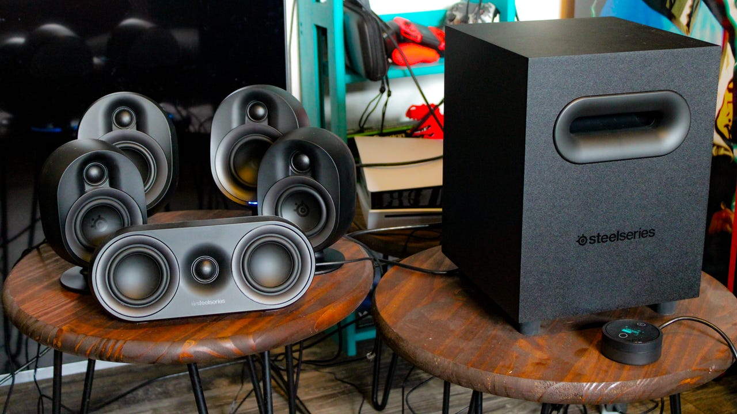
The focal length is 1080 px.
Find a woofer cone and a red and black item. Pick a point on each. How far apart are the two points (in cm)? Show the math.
Woofer cone: pixel (135, 275), depth: about 119.3 cm
Red and black item: pixel (415, 42), depth: about 186.2 cm
Gap in the image plane: about 49.7 cm
Depth gap = 186.2 - 119.3 = 66.9 cm
Total distance = sqrt(gap in the image plane^2 + depth gap^2) = sqrt(49.7^2 + 66.9^2) = 83.3 cm
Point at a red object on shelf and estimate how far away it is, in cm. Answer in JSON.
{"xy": [414, 54], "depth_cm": 182.7}
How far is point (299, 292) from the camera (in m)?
1.223
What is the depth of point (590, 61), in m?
1.055
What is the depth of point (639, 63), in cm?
106.6
